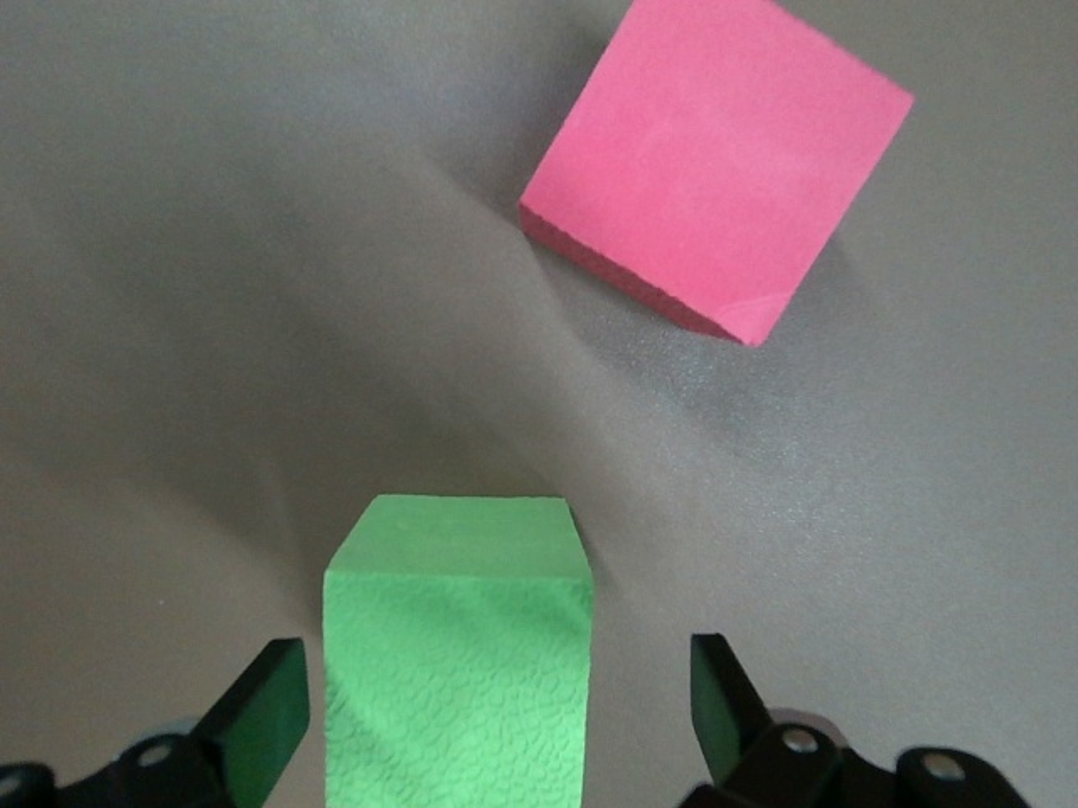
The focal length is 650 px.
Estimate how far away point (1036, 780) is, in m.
0.222
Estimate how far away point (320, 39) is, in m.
0.184
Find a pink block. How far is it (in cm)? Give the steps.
Pixel: (713, 152)
Edges: (588, 82), (835, 228)
Size in the image = sqrt((835 - 588)**2 + (228 - 82)**2) = 287 px
True size ~ 5.9 cm
Depth = focal length * true size / size in the image = 650 * 5.9 / 287 = 13.4 cm
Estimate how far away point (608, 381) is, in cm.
20.0
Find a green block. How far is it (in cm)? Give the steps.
Pixel: (458, 596)
Edges: (325, 651), (588, 651)
Size in the image = 588 - 325 = 263 px
True size ~ 6.0 cm
Depth = focal length * true size / size in the image = 650 * 6.0 / 263 = 14.8 cm
